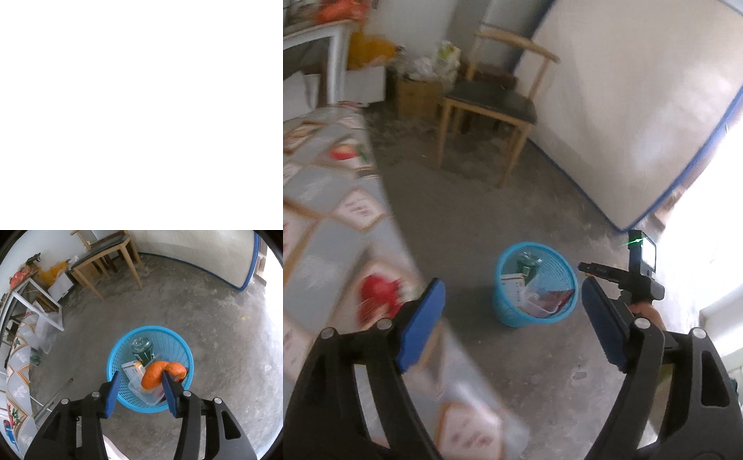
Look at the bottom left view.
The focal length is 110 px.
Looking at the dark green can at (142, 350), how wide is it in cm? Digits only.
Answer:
8.2
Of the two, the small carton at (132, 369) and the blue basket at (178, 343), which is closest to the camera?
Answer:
blue basket
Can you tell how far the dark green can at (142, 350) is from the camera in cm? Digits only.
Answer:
30.8
